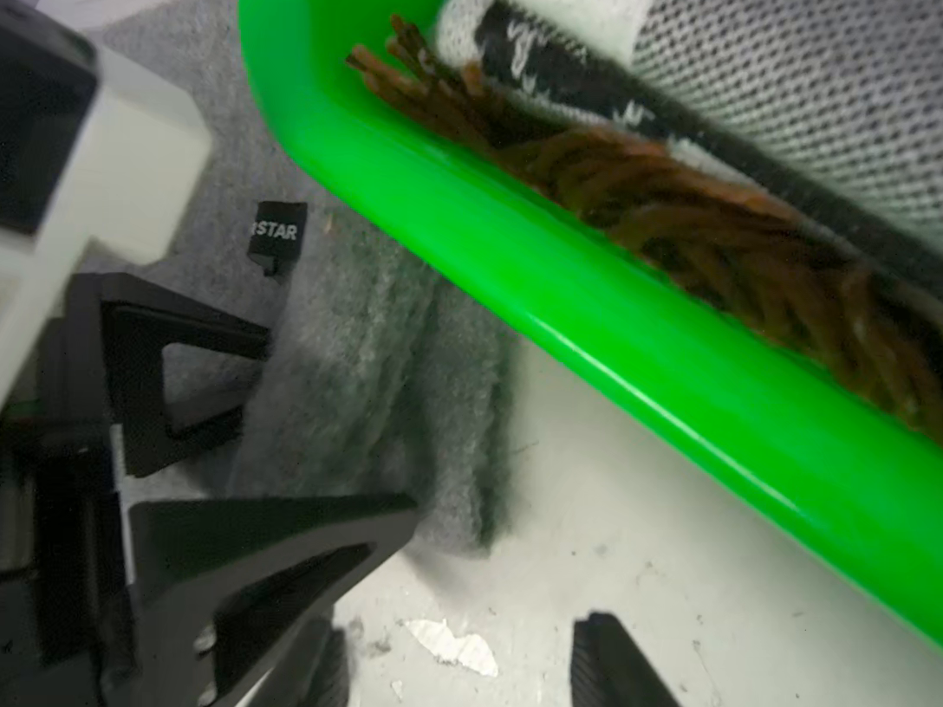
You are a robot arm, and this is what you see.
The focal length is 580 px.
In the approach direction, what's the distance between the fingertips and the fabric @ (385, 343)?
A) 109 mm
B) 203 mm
A) 109 mm
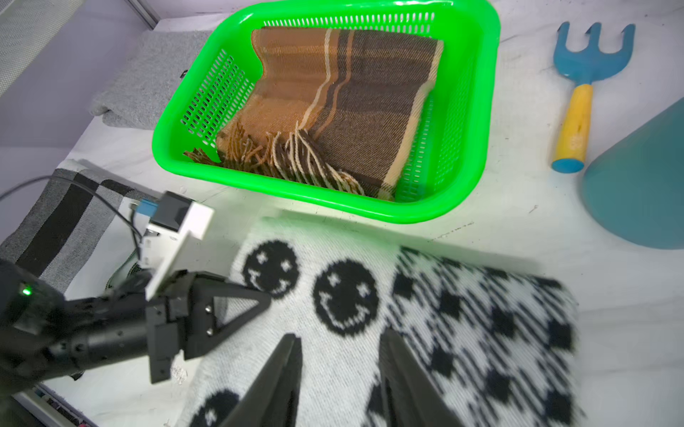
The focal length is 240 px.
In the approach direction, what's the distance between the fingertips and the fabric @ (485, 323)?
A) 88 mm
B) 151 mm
A) 88 mm
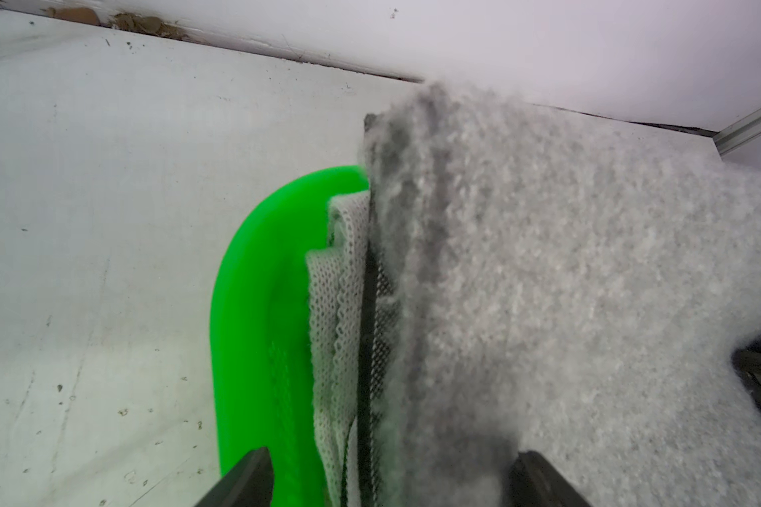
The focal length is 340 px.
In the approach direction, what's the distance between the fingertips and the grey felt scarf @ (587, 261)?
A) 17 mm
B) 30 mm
B) 30 mm
